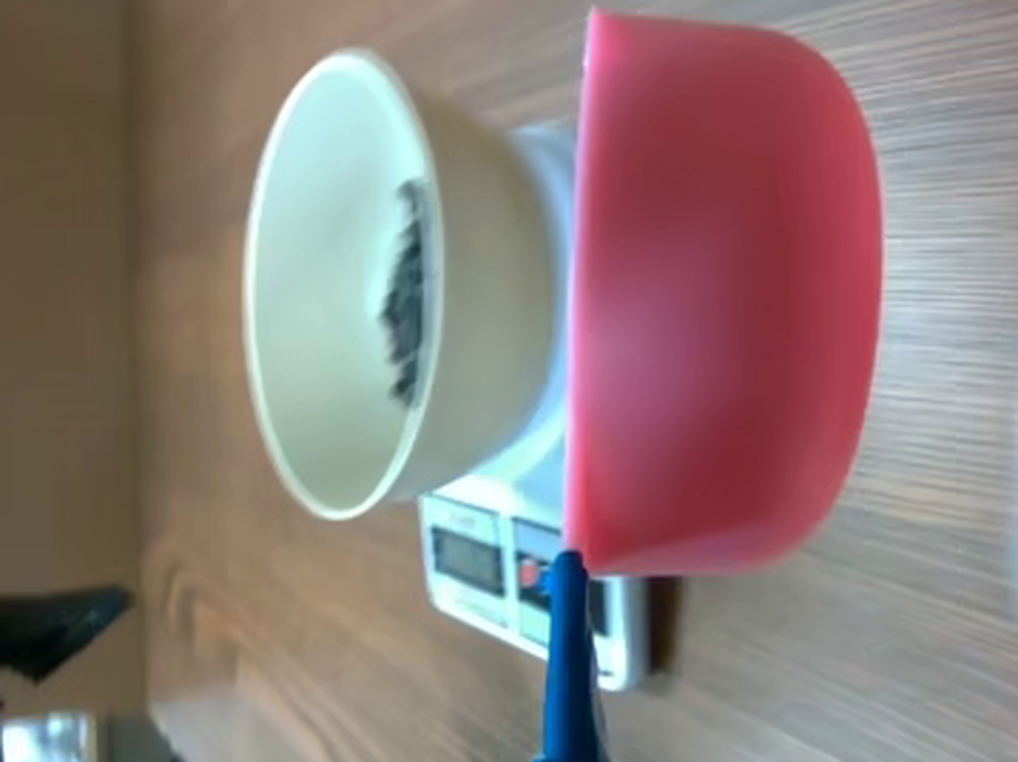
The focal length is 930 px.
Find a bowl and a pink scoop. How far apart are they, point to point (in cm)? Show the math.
Bowl: at (399, 257), depth ≈ 41.2 cm
Pink scoop: at (726, 245), depth ≈ 11.3 cm
Offset across the image ≈ 12.3 cm
Depth offset = 41.2 − 11.3 = 29.9 cm
Distance = √(offset across the image² + depth offset²) = √(12.3² + 29.9²) = 32.3 cm
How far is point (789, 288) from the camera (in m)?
0.114
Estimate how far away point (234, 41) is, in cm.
69.8
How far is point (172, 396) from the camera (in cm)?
89.2
